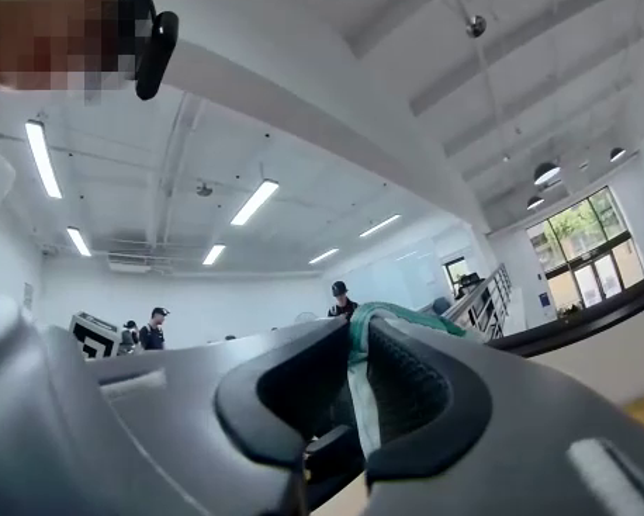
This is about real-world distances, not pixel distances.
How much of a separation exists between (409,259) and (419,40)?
4.901 m

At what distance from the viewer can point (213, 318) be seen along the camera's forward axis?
17.809ft

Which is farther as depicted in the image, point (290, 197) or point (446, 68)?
point (290, 197)

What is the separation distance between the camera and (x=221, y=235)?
207.85 inches

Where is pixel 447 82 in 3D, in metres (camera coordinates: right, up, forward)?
(1.717, 2.468, 2.014)

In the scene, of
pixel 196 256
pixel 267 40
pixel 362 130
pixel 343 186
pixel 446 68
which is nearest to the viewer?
pixel 267 40

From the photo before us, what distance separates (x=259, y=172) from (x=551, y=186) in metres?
7.543

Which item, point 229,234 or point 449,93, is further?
point 229,234

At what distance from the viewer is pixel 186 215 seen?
4208 millimetres

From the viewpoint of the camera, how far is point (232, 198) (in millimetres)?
4034

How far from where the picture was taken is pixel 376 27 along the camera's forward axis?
131.8cm

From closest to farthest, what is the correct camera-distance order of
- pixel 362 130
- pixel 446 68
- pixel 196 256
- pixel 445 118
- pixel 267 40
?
pixel 267 40, pixel 362 130, pixel 446 68, pixel 445 118, pixel 196 256

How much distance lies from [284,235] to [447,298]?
15.269ft

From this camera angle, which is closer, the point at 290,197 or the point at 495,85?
the point at 495,85

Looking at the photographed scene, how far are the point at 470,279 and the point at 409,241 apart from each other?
2562mm

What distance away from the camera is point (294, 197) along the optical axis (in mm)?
4425

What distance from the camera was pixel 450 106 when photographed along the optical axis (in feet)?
7.955

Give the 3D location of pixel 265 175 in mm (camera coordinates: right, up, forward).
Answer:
(-1037, 1419, 3560)

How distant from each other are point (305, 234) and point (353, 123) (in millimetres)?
5289

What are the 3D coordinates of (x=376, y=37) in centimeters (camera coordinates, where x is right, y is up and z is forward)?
(44.2, 217.3, 137.1)

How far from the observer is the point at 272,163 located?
3.318 m

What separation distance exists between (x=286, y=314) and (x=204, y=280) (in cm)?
243.9

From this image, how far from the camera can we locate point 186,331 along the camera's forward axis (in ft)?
16.398
